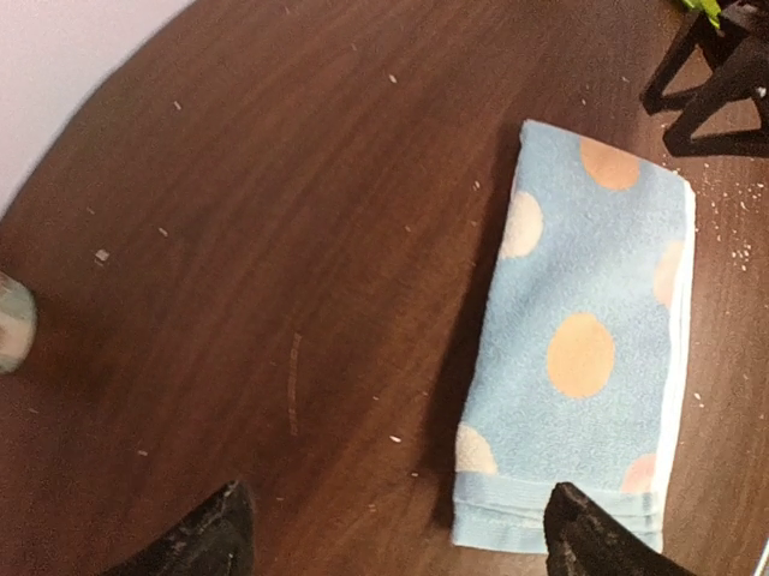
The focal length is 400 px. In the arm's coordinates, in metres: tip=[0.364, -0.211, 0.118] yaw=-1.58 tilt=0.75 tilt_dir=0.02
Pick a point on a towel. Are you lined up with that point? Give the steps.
Towel: at (574, 401)
Spot straight below the gripper: (403, 470)
Error right in the picture ~ 0.089 m
Error up in the picture ~ 0.033 m
Picture right, in the arm's axes = (cos(yaw), sin(yaw)) = (cos(-1.58), sin(-1.58)) = (-0.009, -1.000)
Picture up, in the arm's axes = (-sin(yaw), cos(yaw)) = (1.000, -0.009)
Move = error right * picture right + error up * picture up = 0.089 * (-0.009, -1.000) + 0.033 * (1.000, -0.009) = (0.032, -0.089) m
Target = tip + move = (0.364, -0.211) + (0.032, -0.089) = (0.396, -0.300) m
Distance to move = sqrt(0.032**2 + (-0.089)**2) = 0.095 m
Lined up (within 0.02 m)? 0.095 >= 0.02, so no
